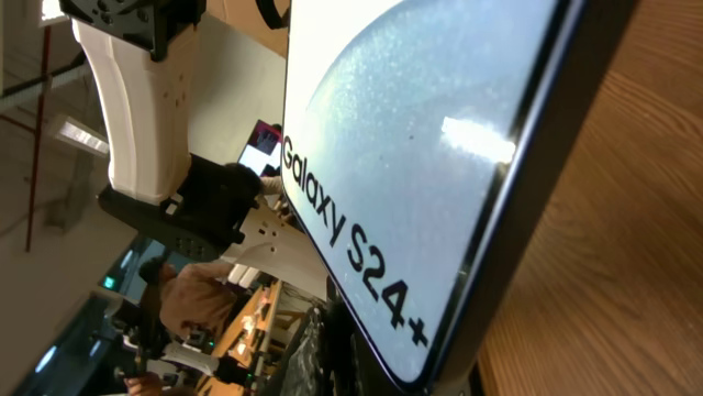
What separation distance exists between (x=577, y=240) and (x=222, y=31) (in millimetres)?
4055

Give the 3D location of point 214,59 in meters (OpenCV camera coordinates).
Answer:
(-1.423, -1.455, 3.787)

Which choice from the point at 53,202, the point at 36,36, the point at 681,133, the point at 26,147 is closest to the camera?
the point at 681,133

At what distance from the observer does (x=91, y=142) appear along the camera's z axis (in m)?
3.334

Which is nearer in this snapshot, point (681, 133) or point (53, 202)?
point (681, 133)

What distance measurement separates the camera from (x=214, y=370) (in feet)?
4.642

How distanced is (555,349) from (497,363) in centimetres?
8.2

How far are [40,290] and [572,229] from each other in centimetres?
472.8

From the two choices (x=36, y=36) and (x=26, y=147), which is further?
(x=26, y=147)

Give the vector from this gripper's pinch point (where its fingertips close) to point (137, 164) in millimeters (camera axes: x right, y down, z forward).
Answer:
(-187, -63, 221)

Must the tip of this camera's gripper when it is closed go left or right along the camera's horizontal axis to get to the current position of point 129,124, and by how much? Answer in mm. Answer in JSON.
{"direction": "left", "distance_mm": 175}

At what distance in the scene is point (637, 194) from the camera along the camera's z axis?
395mm

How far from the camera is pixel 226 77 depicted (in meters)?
3.852

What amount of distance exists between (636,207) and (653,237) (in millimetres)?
42

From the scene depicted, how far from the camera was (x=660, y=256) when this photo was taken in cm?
34.5

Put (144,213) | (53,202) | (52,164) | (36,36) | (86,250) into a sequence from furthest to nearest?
(86,250)
(53,202)
(52,164)
(36,36)
(144,213)

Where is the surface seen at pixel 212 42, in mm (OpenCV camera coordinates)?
(-1428, -1622, 3736)

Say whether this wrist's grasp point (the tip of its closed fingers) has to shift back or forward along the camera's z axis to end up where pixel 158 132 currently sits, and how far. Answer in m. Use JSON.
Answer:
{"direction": "forward", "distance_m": 0.193}

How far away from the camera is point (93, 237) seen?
4.138m

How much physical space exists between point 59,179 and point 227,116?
184.0cm

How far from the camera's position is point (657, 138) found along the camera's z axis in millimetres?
408

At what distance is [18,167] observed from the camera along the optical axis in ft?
10.543

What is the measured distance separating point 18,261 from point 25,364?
0.991 m

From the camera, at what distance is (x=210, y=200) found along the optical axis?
0.374 m

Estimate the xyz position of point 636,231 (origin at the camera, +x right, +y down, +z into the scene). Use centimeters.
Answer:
(30.9, 3.8, 37.6)

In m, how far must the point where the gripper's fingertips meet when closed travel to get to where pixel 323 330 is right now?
0.021

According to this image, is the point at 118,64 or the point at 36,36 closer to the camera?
the point at 118,64
